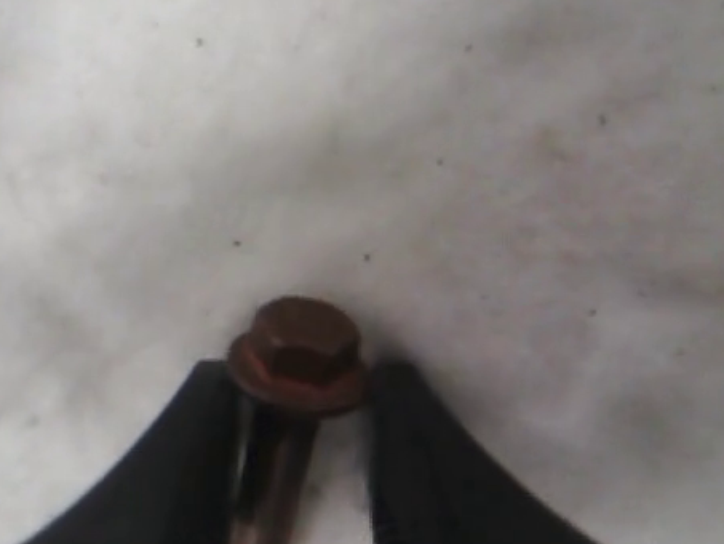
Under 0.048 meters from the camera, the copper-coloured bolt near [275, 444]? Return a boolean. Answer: false
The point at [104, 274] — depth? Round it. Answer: about 12 centimeters
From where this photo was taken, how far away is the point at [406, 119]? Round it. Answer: about 11 centimeters
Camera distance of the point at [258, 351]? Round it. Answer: about 11 centimeters
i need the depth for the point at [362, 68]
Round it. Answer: about 11 centimeters
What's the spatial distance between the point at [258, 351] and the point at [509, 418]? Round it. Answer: about 4 centimeters
